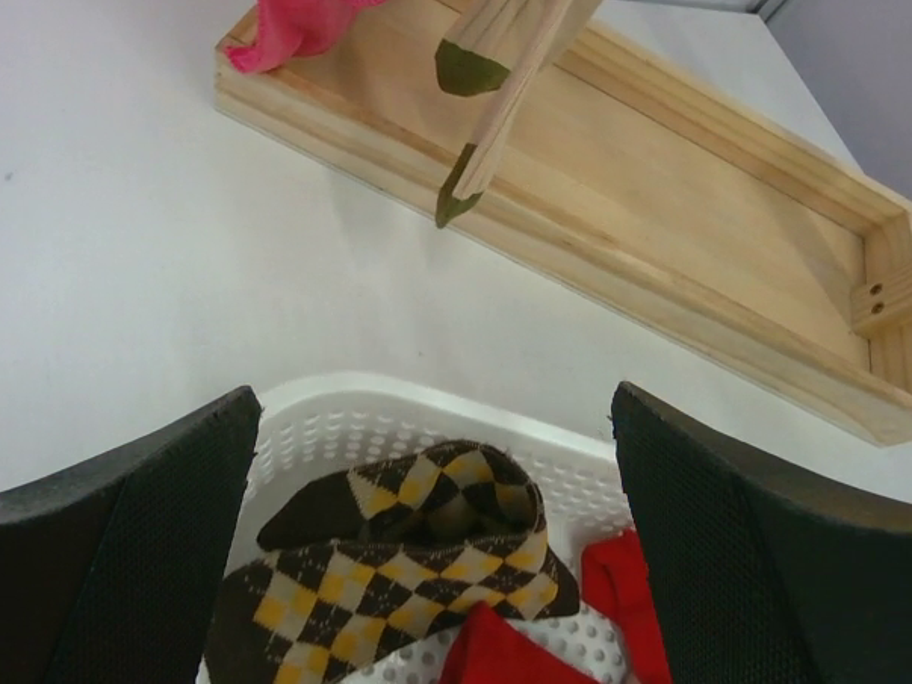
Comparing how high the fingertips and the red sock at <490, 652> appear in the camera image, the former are higher.
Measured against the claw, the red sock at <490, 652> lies right.
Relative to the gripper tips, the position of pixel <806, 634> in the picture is lower.
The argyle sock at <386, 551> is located 14 centimeters from the end effector's fingertips.
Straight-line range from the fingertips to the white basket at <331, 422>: 13 centimeters.
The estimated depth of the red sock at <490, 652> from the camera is 27 centimeters.
